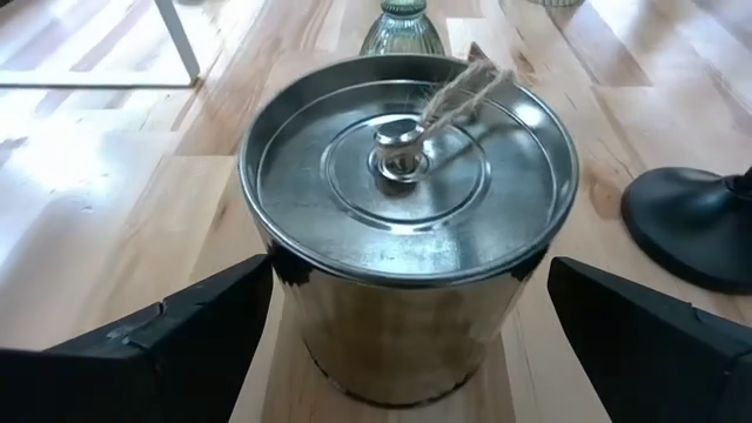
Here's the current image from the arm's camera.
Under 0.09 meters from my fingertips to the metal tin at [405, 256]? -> yes
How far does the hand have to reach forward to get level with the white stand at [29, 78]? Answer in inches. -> 7.6 inches
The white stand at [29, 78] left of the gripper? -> yes
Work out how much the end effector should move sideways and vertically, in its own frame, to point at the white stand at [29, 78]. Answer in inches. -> left: 10.4 inches, then up: 2.2 inches
